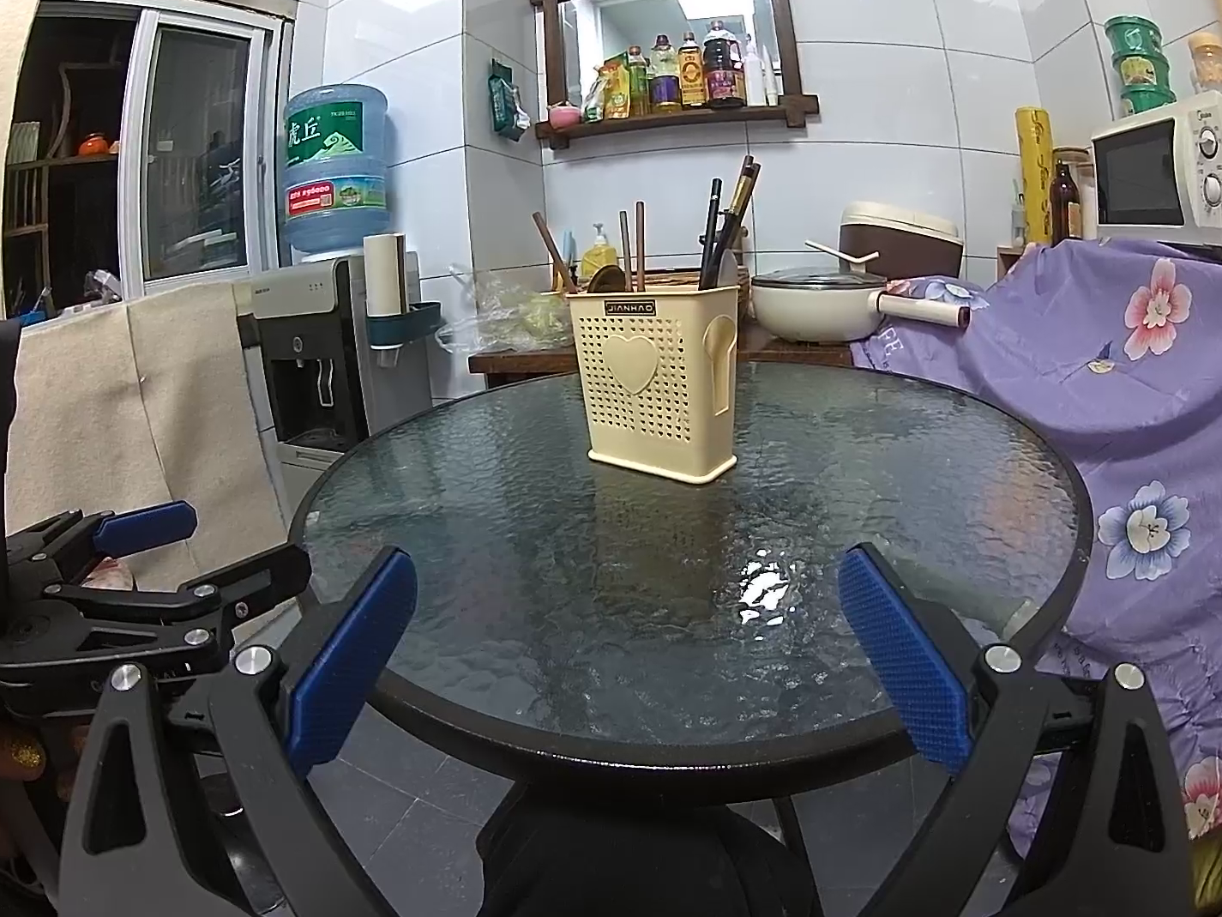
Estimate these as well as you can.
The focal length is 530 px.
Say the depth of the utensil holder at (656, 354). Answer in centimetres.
41.8 cm
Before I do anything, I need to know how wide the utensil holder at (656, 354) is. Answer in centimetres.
13.8 cm
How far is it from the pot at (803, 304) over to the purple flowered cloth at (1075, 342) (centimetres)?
51.9 cm
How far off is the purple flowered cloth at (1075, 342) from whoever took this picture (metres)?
0.646 m
